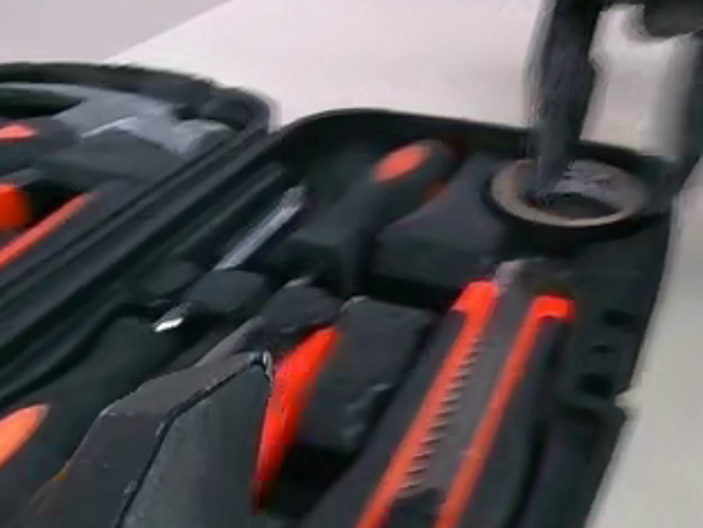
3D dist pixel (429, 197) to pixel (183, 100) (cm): 11.9
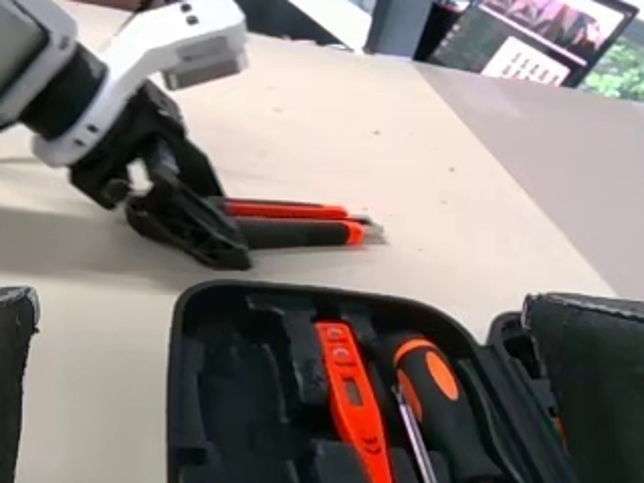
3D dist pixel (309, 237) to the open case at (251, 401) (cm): 15.1
